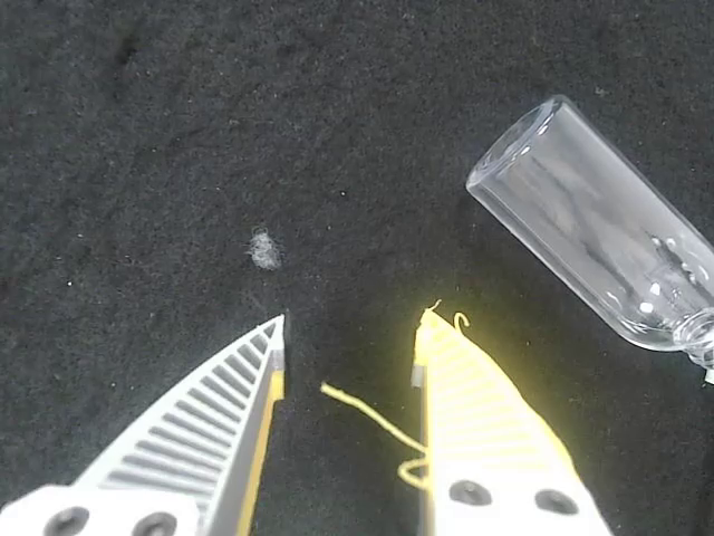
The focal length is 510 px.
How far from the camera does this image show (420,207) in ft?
0.593

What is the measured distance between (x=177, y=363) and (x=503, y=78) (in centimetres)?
15.4

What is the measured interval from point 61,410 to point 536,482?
0.452 ft

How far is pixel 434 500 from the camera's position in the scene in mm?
74

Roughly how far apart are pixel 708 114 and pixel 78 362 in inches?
10.10

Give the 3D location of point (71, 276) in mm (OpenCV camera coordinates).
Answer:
(-84, 5, 157)

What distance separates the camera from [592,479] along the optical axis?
189 millimetres

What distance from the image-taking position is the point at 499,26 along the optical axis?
0.628 ft

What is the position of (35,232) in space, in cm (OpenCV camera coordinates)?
(-9.4, -0.9, 15.6)

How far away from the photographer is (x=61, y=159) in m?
0.158

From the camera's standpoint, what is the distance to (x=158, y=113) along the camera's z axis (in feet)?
0.537

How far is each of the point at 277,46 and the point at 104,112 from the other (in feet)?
0.197

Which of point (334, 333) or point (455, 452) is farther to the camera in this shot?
point (334, 333)

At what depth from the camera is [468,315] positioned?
0.183 metres

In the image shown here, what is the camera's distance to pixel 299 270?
170mm

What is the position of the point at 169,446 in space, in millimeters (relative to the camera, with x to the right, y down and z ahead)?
(-29, 30, 83)

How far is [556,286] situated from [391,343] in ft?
0.223

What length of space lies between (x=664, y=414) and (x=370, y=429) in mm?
118

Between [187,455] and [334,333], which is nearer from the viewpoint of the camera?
[187,455]

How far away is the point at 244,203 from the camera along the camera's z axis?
16.7 centimetres
